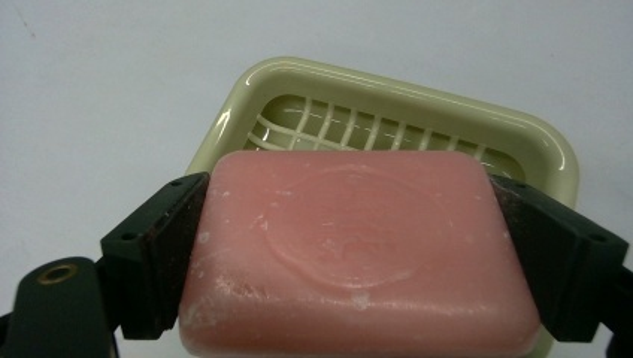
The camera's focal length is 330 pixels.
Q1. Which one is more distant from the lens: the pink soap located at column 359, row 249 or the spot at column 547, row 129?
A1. spot at column 547, row 129

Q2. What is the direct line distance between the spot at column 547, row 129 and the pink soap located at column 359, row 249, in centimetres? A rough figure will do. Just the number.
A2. 8

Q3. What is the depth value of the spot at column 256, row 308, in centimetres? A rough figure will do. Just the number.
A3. 6

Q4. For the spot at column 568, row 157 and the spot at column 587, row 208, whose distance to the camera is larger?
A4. spot at column 587, row 208

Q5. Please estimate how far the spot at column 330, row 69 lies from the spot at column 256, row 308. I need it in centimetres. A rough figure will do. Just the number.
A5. 9

